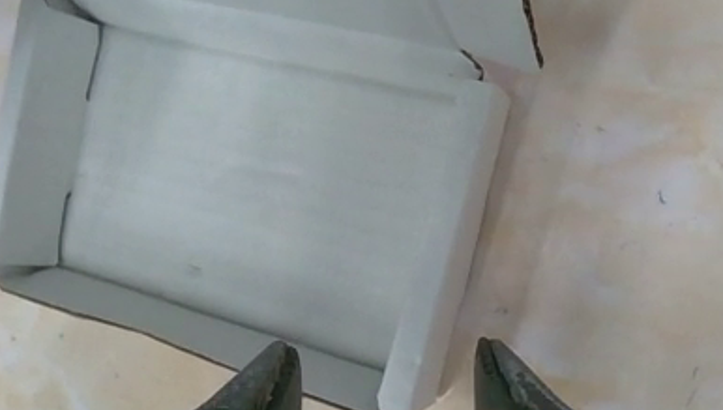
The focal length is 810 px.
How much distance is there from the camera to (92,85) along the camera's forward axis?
24.7cm

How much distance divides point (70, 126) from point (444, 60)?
115 millimetres

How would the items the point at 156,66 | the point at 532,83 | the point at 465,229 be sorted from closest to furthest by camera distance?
the point at 465,229 → the point at 532,83 → the point at 156,66

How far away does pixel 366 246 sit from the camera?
8.48 inches

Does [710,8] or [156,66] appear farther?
[156,66]

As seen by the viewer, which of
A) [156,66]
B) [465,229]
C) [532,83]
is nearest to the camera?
[465,229]

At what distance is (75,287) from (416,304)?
4.42 inches

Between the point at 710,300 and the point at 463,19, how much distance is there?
3.47 inches

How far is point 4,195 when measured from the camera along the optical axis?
8.95 inches

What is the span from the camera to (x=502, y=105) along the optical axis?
0.185 metres

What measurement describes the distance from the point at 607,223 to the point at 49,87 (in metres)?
0.157

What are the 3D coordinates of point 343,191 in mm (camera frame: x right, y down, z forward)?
(-4, -3, 218)

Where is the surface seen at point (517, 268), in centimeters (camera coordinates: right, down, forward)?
(4.0, 1.6, 20.1)

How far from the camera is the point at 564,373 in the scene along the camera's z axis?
196 mm

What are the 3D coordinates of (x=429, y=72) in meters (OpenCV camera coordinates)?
(0.017, -0.033, 0.201)

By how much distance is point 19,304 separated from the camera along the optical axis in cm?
25.5

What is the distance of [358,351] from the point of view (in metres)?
0.215

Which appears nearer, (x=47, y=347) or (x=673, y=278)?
(x=673, y=278)

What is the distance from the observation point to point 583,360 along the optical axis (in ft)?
0.639

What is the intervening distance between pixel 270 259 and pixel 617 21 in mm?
110

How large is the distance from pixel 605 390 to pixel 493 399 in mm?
88

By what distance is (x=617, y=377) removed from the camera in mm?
192

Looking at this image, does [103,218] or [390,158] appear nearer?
[390,158]
